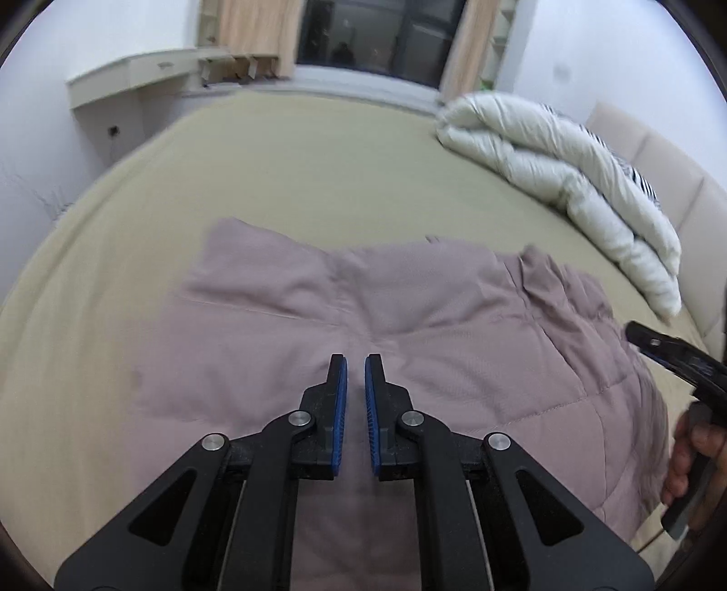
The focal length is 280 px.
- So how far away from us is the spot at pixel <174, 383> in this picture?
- 13.6 centimeters.
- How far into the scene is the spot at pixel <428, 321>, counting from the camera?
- 20.5 centimeters.
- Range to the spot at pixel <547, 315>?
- 23.8 centimeters.
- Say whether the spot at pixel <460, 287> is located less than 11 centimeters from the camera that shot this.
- No.
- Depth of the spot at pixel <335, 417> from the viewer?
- 8.8 centimeters.
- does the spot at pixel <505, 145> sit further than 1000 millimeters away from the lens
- No.
